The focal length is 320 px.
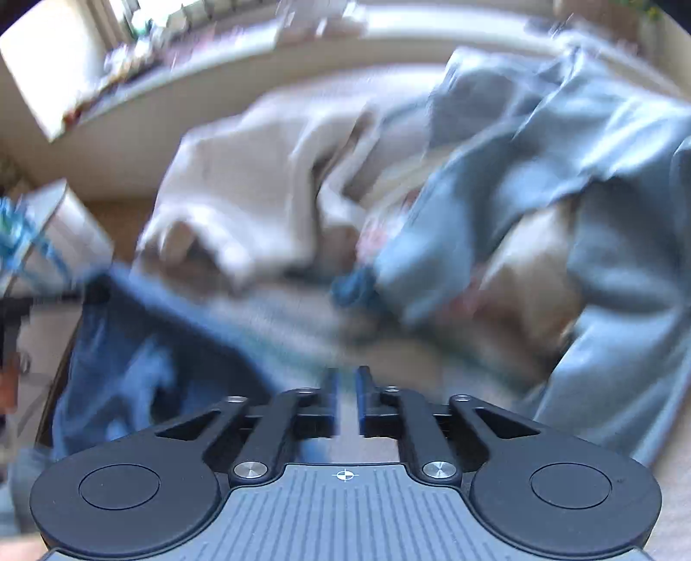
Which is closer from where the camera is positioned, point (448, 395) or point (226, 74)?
point (448, 395)

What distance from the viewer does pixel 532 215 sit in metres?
0.213

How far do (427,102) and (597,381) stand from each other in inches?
14.07

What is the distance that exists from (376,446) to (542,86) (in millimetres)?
395

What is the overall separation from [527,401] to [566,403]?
5.0 cm

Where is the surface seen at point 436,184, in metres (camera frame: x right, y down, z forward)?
(0.073, -0.095, 0.250)

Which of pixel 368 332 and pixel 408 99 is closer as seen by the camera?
pixel 368 332

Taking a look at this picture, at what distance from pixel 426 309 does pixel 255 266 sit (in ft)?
0.577

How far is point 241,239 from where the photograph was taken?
0.326 meters

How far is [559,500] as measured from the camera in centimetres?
4.0

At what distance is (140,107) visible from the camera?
71.1 cm

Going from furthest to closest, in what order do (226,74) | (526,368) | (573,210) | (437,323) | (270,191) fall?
(226,74)
(270,191)
(437,323)
(526,368)
(573,210)

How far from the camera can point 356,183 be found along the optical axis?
1.037 ft

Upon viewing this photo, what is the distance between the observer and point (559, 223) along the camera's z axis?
7.74 inches

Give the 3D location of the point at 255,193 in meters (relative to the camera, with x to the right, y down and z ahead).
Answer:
(-0.108, -0.120, 0.348)

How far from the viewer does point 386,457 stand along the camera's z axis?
0.225 m

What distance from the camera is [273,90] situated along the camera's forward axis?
0.621 meters

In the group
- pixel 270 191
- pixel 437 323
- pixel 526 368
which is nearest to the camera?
pixel 526 368

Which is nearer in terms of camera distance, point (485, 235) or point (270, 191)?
point (485, 235)

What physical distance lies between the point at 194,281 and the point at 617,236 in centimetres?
40.7

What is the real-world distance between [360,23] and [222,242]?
534 millimetres

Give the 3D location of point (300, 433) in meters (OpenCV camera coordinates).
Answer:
(-0.014, 0.038, 0.084)

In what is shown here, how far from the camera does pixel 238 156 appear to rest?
360 millimetres
